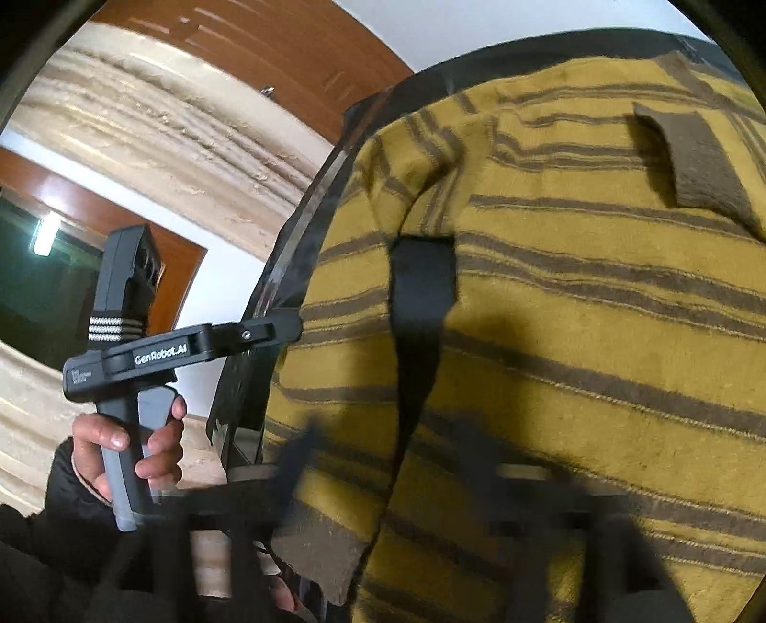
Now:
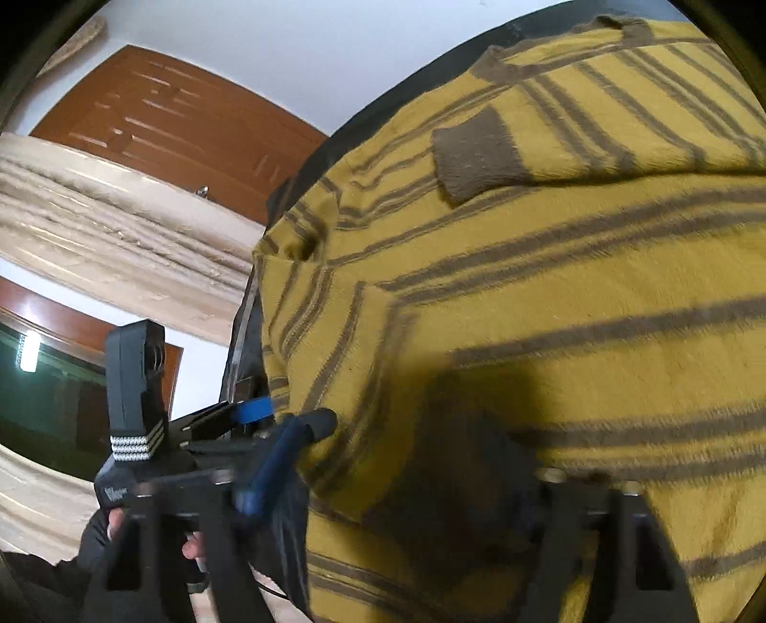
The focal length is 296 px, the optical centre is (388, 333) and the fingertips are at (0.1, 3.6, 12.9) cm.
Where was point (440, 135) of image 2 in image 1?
[644, 111]
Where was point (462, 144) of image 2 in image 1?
[679, 139]
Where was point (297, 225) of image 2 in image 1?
[423, 138]
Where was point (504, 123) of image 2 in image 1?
[721, 146]
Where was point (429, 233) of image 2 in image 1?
[637, 220]
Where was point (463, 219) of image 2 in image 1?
[681, 227]
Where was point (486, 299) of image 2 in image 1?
[714, 345]
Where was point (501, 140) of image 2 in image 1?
[722, 163]
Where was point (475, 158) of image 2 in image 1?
[698, 165]
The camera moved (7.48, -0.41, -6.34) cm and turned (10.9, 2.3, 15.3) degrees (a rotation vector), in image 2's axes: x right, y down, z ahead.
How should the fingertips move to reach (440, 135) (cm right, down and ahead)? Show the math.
Match in image 1: (644, 111)
Lens distortion: too large to triangulate
Depth by eye ~ 18.3 cm
Right of the camera ~ 3.8 cm
Down from the camera ~ -14.8 cm
From the fingertips = (right, down, depth) - fingertips = (3.8, -14.8, 18.3) - (0.1, 3.6, 12.9) = (3.7, -18.4, 5.4) cm
Would closing now pinch that exact spot? no
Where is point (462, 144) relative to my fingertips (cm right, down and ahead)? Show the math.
Match in image 1: (679, 139)
Lens distortion: too large to triangulate
Depth by eye ~ 16.3 cm
Right of the camera ~ 4.9 cm
Down from the camera ~ -12.5 cm
From the fingertips = (right, down, depth) - fingertips = (4.9, -12.5, 16.3) - (0.1, 3.6, 12.9) = (4.8, -16.1, 3.4) cm
Would closing now pinch that exact spot? no
